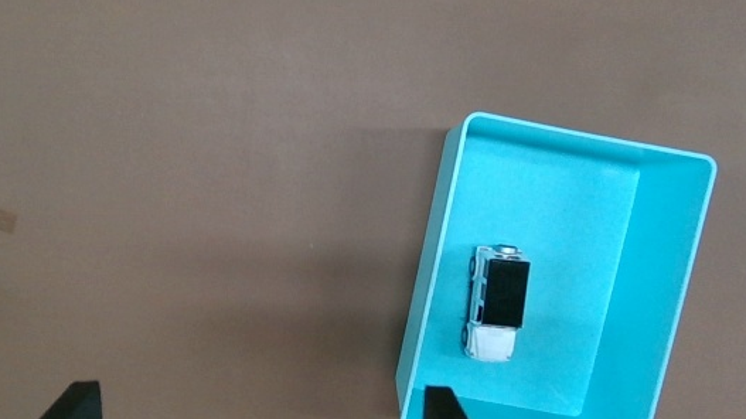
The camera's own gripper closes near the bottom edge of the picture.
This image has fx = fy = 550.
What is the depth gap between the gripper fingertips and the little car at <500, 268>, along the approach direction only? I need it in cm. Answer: 38.1 cm.
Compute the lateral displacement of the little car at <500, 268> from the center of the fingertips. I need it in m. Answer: Right: 0.212 m.
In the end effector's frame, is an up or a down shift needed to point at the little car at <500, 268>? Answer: Down.
